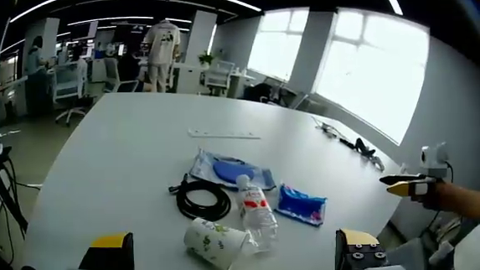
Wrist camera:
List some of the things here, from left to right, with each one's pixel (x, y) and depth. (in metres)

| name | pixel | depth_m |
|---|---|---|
| white office chair | [113, 83] | 1.809 |
| white ruler | [193, 133] | 0.621 |
| green potted plant | [205, 59] | 3.235 |
| white office chair | [217, 79] | 3.186 |
| black coiled cable | [219, 210] | 0.344 |
| blue and white packet | [223, 170] | 0.457 |
| clear plastic bottle | [259, 220] | 0.294 |
| blue tissue pack | [294, 204] | 0.400 |

